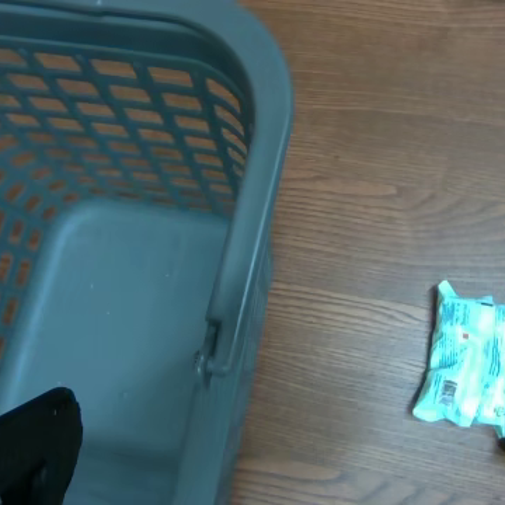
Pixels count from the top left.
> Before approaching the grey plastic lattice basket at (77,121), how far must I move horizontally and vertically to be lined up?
left 16.7 cm / up 1.6 cm
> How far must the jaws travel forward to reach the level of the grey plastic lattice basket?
approx. 25.7 cm
